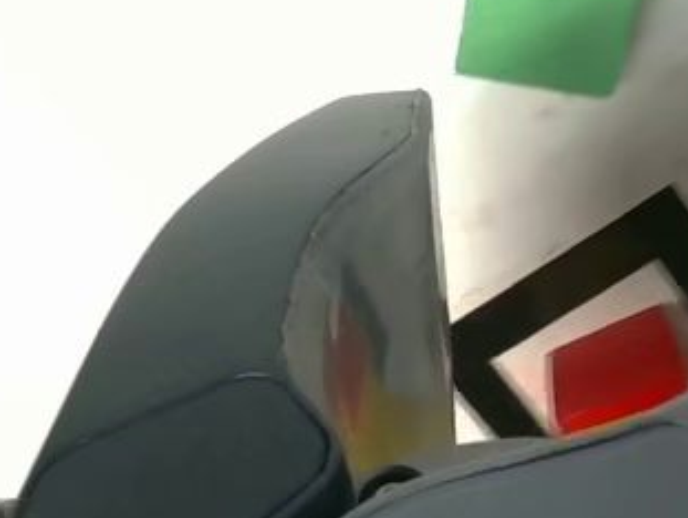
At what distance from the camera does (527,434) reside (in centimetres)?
29.3

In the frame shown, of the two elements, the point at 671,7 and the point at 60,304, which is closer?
the point at 671,7

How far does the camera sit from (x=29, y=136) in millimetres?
279

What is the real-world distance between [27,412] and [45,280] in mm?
55

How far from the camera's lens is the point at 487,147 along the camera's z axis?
25.4 cm

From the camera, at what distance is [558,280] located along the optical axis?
268mm

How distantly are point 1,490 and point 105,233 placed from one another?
0.119 m

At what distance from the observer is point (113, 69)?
0.265 metres

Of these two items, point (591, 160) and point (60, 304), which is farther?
point (60, 304)

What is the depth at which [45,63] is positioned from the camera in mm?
268

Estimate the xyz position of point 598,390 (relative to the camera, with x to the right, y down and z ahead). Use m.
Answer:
(0.073, 0.038, 0.247)

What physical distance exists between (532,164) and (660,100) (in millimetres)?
42

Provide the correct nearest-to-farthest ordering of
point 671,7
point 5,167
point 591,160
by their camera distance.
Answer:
point 671,7 → point 591,160 → point 5,167

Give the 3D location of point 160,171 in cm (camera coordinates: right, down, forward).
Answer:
(-5.7, -2.8, 27.6)

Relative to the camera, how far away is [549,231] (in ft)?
0.859

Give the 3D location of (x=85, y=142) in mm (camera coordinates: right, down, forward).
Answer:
(-81, -37, 277)

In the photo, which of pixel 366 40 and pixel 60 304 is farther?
pixel 60 304

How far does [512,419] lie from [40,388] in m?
0.165

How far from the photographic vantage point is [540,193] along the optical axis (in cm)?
25.8

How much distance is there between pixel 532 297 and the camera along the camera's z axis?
0.272 meters

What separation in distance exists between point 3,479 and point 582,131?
24.7 cm

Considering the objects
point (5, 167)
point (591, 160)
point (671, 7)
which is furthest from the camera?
point (5, 167)

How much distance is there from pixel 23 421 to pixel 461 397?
15.9 cm
